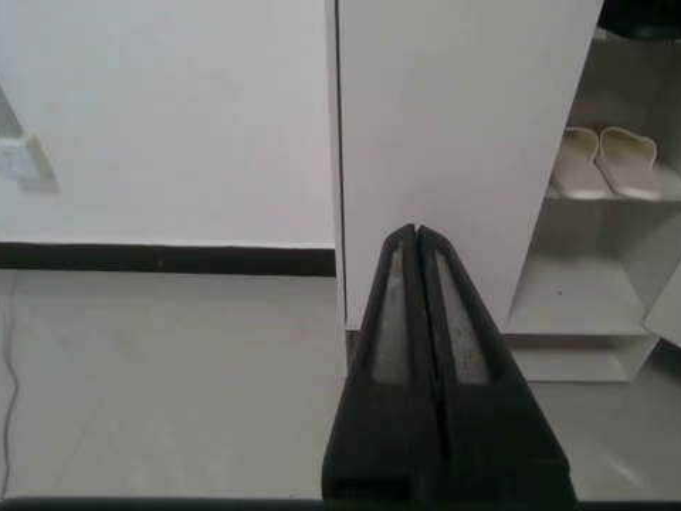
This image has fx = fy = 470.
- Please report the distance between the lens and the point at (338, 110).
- 52.1 cm
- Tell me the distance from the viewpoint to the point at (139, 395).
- 89.0 cm
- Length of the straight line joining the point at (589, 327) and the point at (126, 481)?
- 81.9 cm
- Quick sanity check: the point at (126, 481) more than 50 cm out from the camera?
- yes
